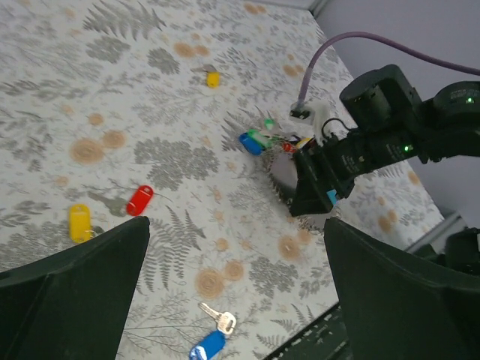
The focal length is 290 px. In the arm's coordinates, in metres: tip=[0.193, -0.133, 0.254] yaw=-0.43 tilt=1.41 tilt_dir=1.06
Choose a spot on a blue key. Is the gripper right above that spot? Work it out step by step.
Blue key: pixel (212, 344)
Going straight down, the gripper lands at: (146, 291)
Offset right in the picture ~ 0.085 m
Offset up in the picture ~ -0.055 m
Picture right, in the arm's axes = (cos(yaw), sin(yaw)) = (cos(-0.43), sin(-0.43)) = (0.909, -0.417)
Picture up, in the arm's axes = (-sin(yaw), cos(yaw)) = (0.417, 0.909)
Move = offset right * picture right + offset up * picture up = 0.085 * (0.909, -0.417) + (-0.055) * (0.417, 0.909) = (0.054, -0.085) m
Goal = tip + move = (0.193, -0.133) + (0.054, -0.085) = (0.247, -0.218) m
Distance to move = sqrt(0.054**2 + (-0.085)**2) = 0.101 m
Lined up (within 0.02 m)? 0.101 >= 0.02, so no
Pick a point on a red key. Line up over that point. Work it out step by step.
Red key: pixel (142, 196)
Going straight down, the gripper lands at: (146, 291)
Offset right in the picture ~ -0.023 m
Offset up in the picture ~ 0.116 m
Picture right, in the arm's axes = (cos(yaw), sin(yaw)) = (cos(-0.43), sin(-0.43)) = (0.909, -0.417)
Picture up, in the arm's axes = (-sin(yaw), cos(yaw)) = (0.417, 0.909)
Move = offset right * picture right + offset up * picture up = -0.023 * (0.909, -0.417) + 0.116 * (0.417, 0.909) = (0.027, 0.115) m
Goal = tip + move = (0.193, -0.133) + (0.027, 0.115) = (0.220, -0.018) m
Distance to move = sqrt(0.027**2 + 0.115**2) = 0.118 m
Already lined up (within 0.02 m)? 0.118 >= 0.02, so no
